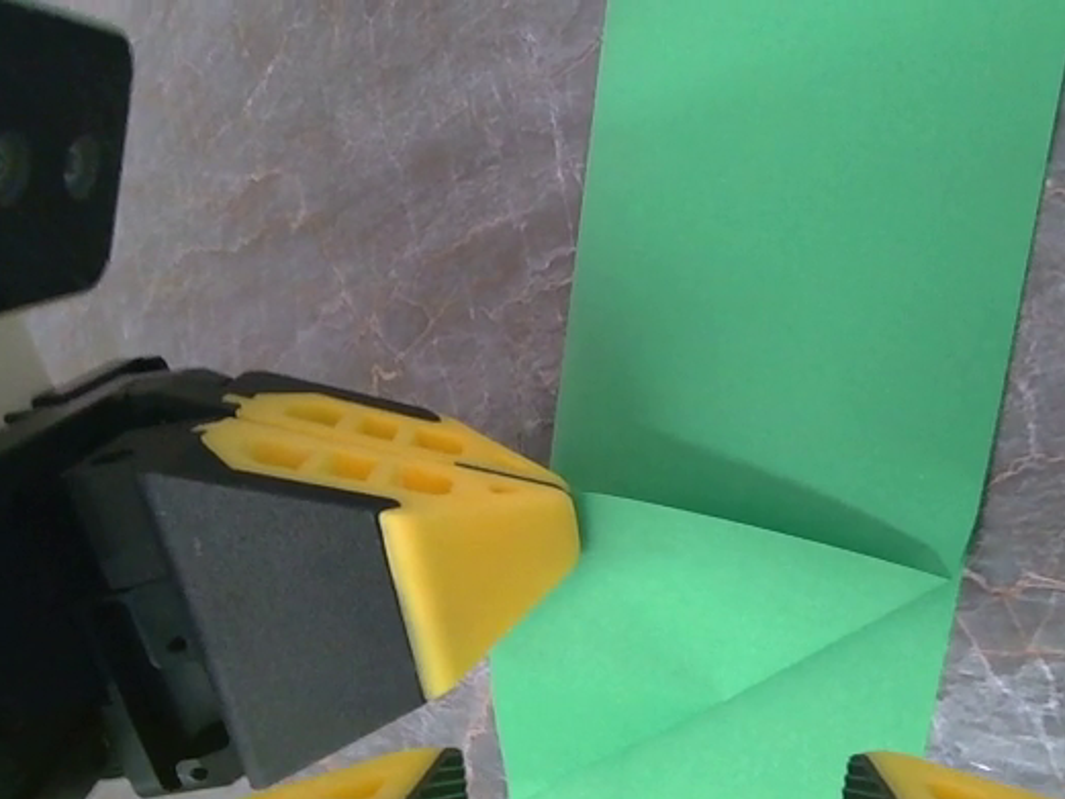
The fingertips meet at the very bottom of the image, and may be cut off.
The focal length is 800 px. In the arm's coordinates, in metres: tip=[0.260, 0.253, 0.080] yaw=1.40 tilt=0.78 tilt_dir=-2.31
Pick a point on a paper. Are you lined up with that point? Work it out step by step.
Paper: pixel (814, 184)
Going straight down, the gripper lands at: (888, 661)
Error right in the image ≈ -0.015 m
Error up in the image ≈ 0.087 m
Image right, in the arm's axes = (cos(yaw), sin(yaw)) = (cos(1.40), sin(1.40)) = (0.170, 0.985)
Image up, in the arm's axes = (-sin(yaw), cos(yaw)) = (-0.985, 0.170)
Move = error right * image right + error up * image up = -0.015 * (0.170, 0.985) + 0.087 * (-0.985, 0.170) = (-0.088, 0.000) m
Goal = tip + move = (0.260, 0.253) + (-0.088, 0.000) = (0.172, 0.253) m
Length of the move = sqrt((-0.088)^2 + 0.000^2) = 0.088 m
Lined up (within 0.02 m)? 0.088 >= 0.02, so no
